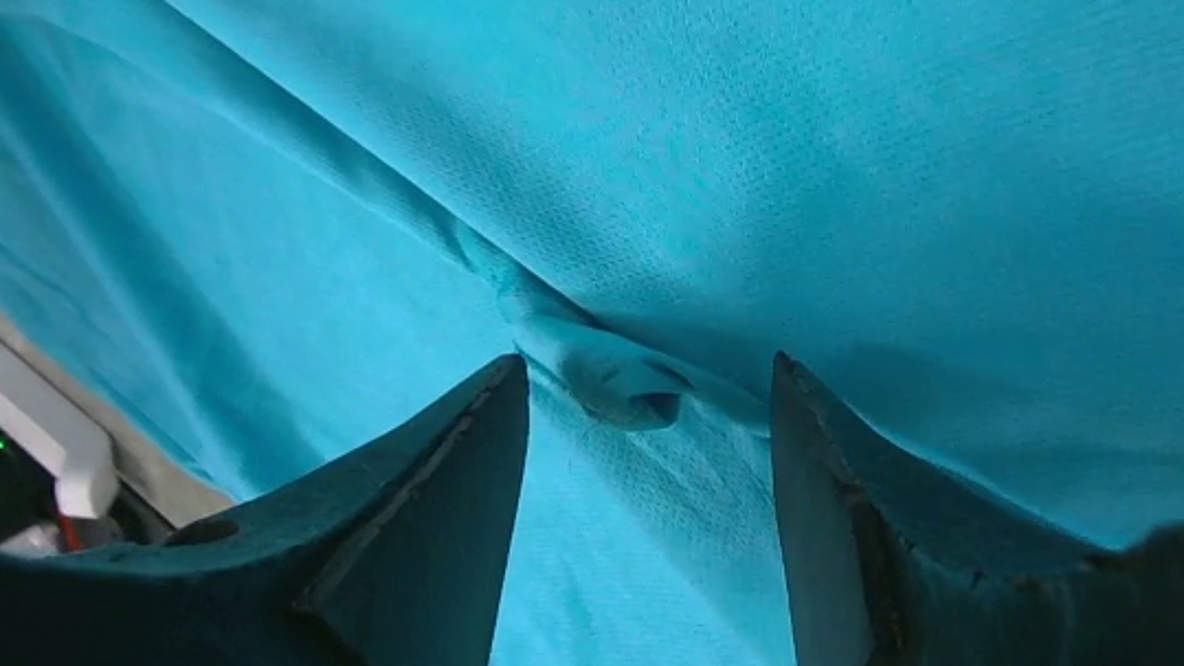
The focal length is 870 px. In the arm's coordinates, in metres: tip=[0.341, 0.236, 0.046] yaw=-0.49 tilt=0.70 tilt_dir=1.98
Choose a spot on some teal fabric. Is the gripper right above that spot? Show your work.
Teal fabric: pixel (387, 64)
Spot straight below the gripper: (717, 318)
Offset right in the picture ≈ -0.080 m
Offset up in the picture ≈ 0.040 m
Picture right, in the arm's axes = (cos(yaw), sin(yaw)) = (cos(-0.49), sin(-0.49)) = (0.882, -0.471)
Picture up, in the arm's axes = (-sin(yaw), cos(yaw)) = (0.471, 0.882)
Move = offset right · picture right + offset up · picture up = -0.080 · (0.882, -0.471) + 0.040 · (0.471, 0.882) = (-0.052, 0.073) m
Goal = tip + move = (0.341, 0.236) + (-0.052, 0.073) = (0.289, 0.309) m
Length of the move = √((-0.052)² + 0.073²) = 0.090 m
Lined up (within 0.02 m)? 0.090 ≥ 0.02, so no
